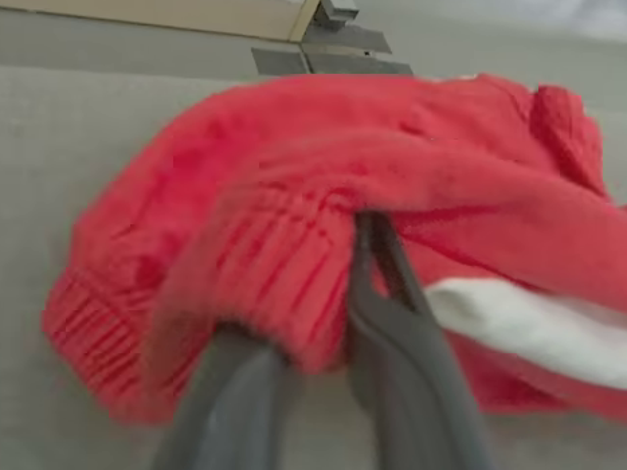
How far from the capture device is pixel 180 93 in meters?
0.256

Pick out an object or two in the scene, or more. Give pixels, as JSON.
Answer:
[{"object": "gathered waistband", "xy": [249, 246]}]

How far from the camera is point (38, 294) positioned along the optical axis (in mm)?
184

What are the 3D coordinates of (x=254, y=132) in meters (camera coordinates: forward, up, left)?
(0.217, 0.035, 0.020)

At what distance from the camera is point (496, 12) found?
44.42 inches

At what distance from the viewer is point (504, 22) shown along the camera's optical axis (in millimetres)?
1124

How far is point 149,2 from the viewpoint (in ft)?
2.479

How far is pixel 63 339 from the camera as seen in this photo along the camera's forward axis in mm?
172

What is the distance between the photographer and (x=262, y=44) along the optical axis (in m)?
0.848

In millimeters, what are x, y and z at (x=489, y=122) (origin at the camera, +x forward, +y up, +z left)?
(296, 52, -80)

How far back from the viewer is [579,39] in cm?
118.7

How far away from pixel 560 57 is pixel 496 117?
932 mm
